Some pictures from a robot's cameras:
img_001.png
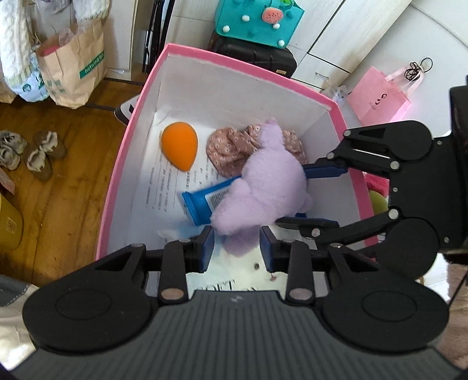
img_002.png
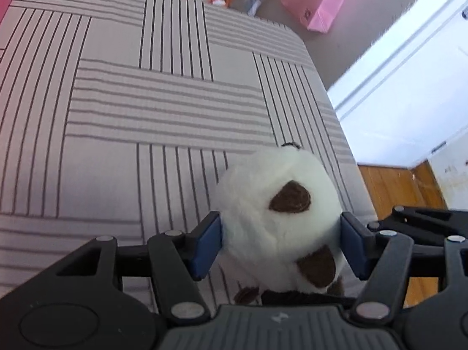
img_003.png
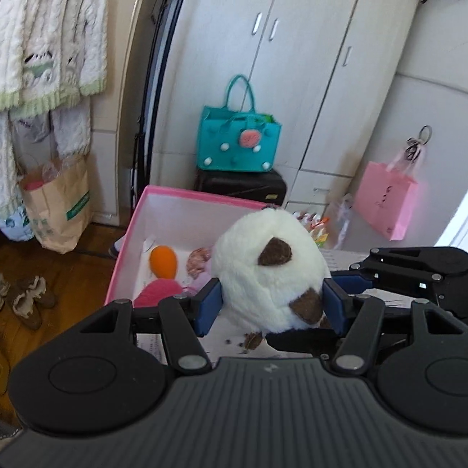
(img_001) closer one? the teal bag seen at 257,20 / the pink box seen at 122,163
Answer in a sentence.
The nearer one is the pink box.
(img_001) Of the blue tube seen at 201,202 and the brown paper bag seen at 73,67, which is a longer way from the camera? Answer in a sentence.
The brown paper bag is more distant.
